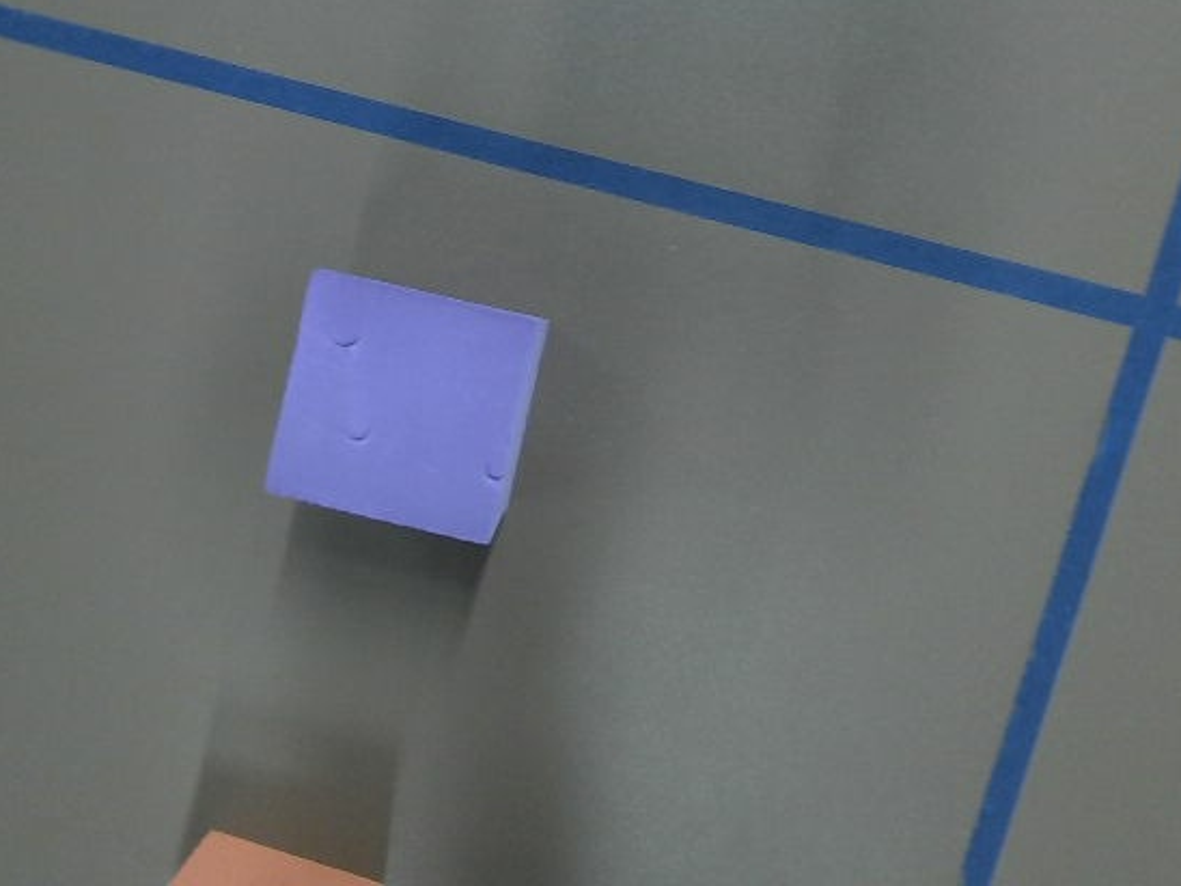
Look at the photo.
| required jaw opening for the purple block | 7 cm |
